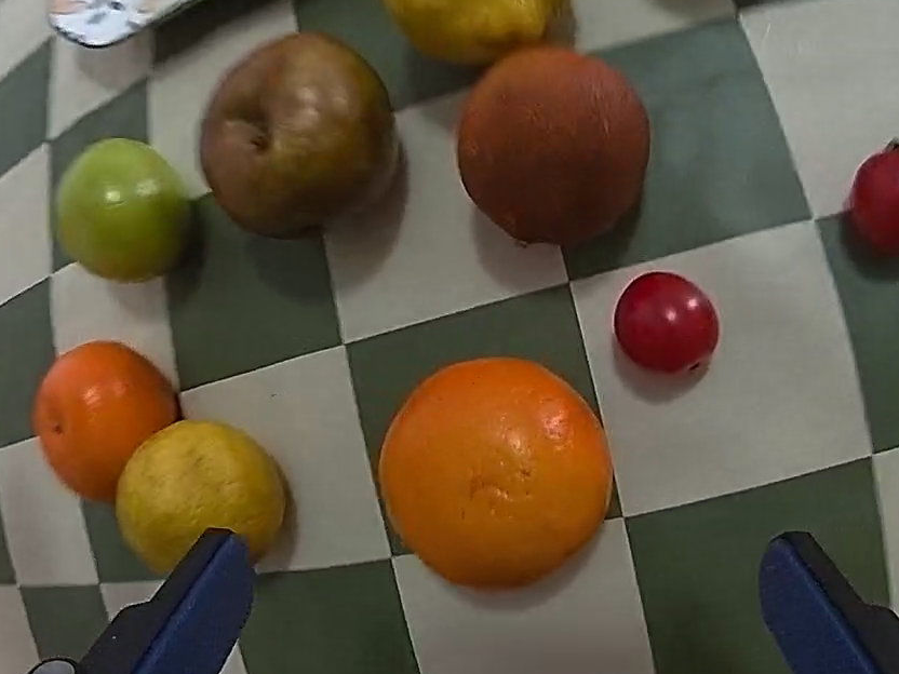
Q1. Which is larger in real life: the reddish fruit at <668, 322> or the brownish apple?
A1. brownish apple

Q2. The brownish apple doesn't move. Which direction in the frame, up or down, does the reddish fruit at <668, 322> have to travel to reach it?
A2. up

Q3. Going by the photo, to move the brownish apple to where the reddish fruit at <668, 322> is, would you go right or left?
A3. right

